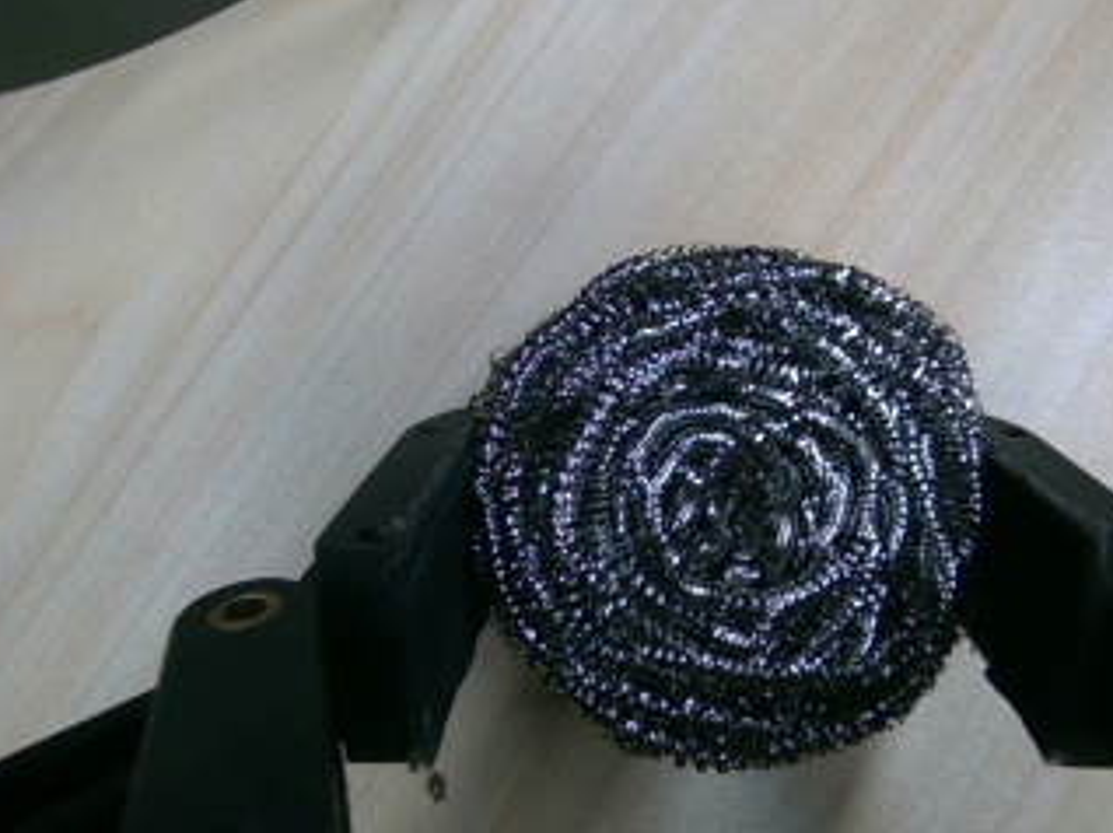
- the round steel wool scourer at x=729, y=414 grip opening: 5.3 centimeters
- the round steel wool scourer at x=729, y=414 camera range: 7.9 centimeters
